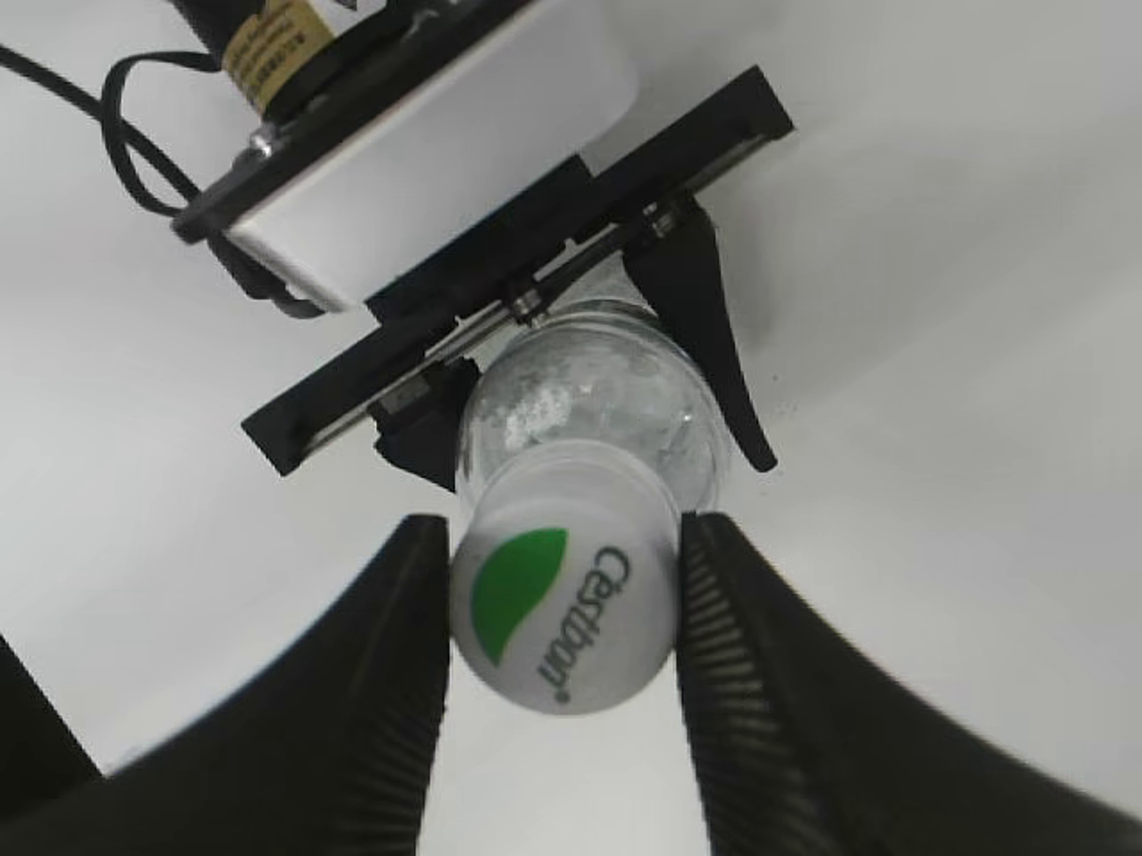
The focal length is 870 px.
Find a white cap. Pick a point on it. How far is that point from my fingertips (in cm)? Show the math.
Where the fingertips would meet: pixel (566, 579), depth: about 12.1 cm
White cap: pixel (564, 569), depth: about 10.3 cm
Forward = object depth - fingertip depth = 10.3 - 12.1 = -1.8 cm
Right of the fingertips: about 0.0 cm
Down from the fingertips: about -0.5 cm
Straight-line distance = sqrt(forward^2 + right^2 + down^2) = sqrt((-1.8)^2 + 0.0^2 + (-0.5)^2) = 1.9 cm
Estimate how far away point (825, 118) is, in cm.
26.6
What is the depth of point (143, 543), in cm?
31.5
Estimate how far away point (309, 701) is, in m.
0.076
